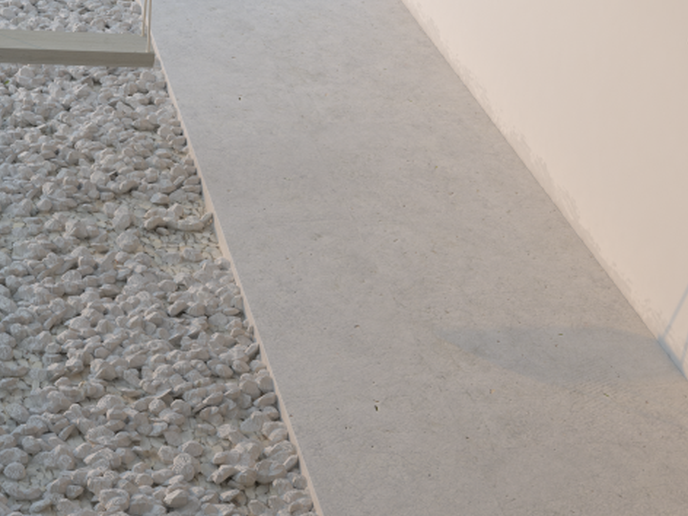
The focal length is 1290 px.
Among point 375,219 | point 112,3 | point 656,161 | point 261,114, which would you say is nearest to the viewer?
point 656,161

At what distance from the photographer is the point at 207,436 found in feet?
9.57

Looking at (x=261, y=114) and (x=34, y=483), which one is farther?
(x=261, y=114)

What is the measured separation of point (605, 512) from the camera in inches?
111

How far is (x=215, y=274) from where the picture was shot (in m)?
3.47

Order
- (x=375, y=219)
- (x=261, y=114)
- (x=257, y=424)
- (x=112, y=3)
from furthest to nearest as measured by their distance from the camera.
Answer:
(x=112, y=3) > (x=261, y=114) > (x=375, y=219) > (x=257, y=424)

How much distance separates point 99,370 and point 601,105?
5.50ft

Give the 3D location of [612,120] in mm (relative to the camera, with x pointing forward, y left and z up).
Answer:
(3738, -753, 378)

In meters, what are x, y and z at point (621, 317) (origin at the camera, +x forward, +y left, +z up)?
(3.55, -0.76, -0.16)

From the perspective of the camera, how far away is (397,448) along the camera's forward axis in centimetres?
290

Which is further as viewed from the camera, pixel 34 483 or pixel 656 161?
pixel 656 161

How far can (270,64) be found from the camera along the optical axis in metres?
4.67

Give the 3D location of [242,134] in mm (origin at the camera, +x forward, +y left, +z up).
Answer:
(4165, 322, 384)

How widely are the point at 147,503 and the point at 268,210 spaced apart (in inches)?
51.8

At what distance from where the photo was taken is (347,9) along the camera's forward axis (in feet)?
17.3

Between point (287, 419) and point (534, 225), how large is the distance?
130 centimetres

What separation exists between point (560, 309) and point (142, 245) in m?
1.16

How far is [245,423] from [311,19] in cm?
250

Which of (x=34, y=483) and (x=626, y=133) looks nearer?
(x=34, y=483)

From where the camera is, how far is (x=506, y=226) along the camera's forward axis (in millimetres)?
3899

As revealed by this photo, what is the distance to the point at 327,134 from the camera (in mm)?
4255

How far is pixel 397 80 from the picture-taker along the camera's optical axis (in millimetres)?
4722

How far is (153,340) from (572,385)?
1.05m
